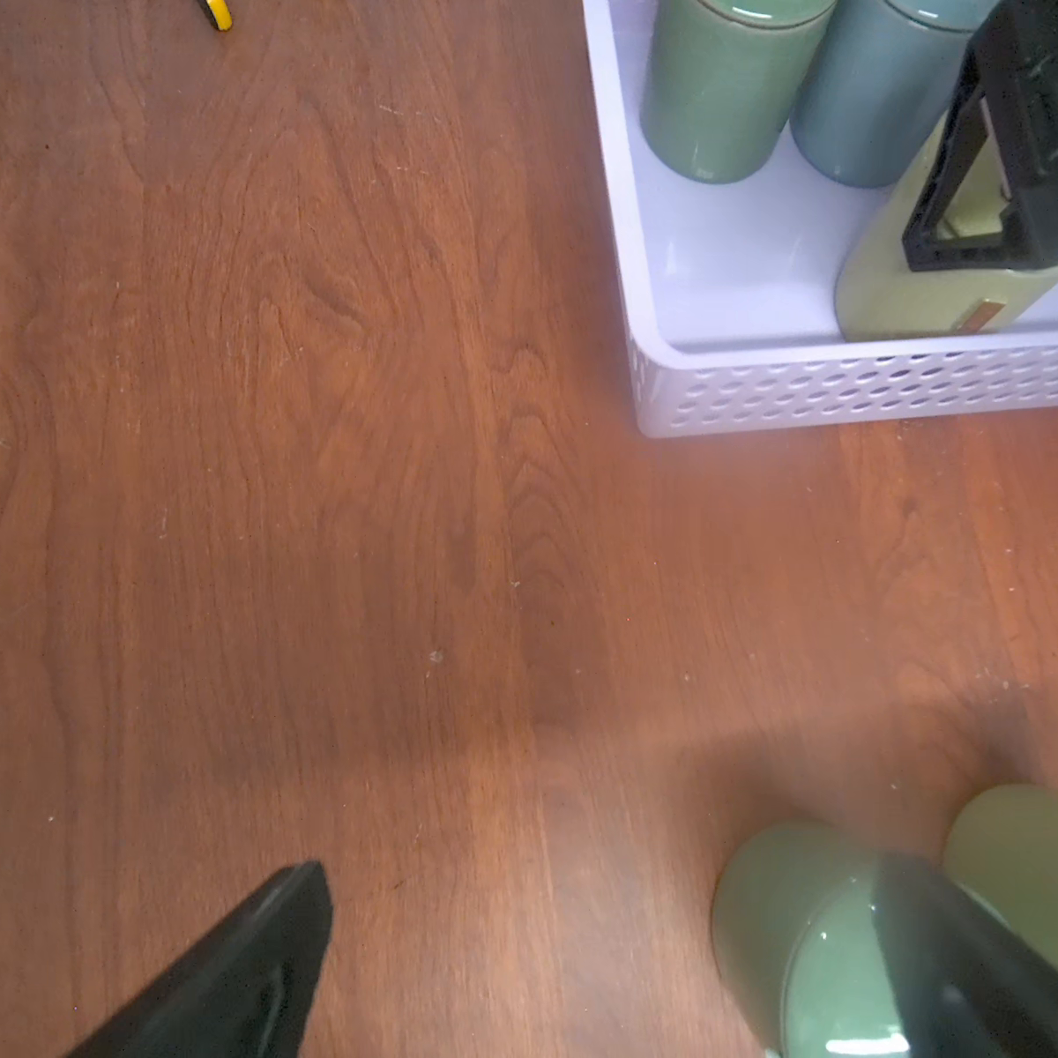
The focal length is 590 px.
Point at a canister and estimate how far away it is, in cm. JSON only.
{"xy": [728, 49], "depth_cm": 25.7}
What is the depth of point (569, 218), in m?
0.311
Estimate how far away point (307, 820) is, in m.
0.239
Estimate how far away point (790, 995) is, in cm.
16.8
